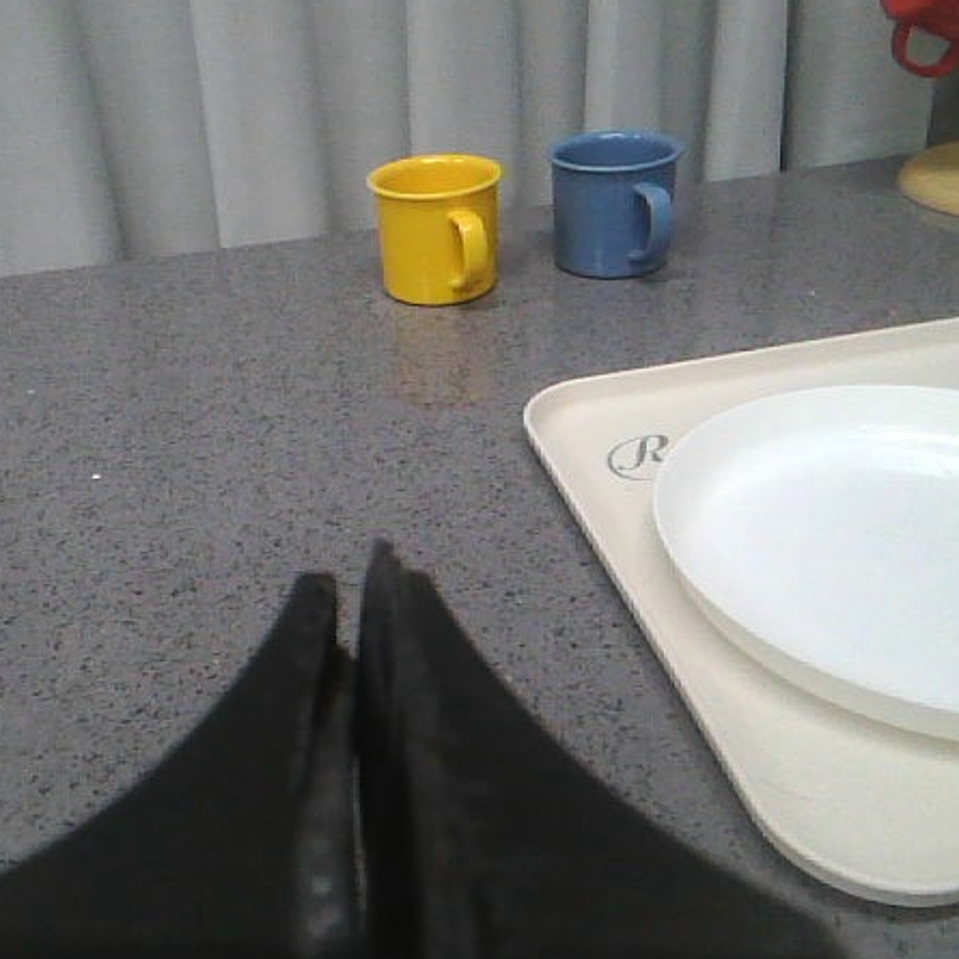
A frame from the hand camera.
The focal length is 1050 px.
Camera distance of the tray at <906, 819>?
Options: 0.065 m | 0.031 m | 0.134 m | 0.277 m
0.277 m
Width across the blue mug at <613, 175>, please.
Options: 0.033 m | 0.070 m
0.070 m
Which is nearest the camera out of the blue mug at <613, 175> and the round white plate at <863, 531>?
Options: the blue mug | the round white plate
the round white plate
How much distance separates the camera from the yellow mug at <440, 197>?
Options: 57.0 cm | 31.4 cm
57.0 cm
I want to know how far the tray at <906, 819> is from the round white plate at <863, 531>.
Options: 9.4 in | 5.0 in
5.0 in
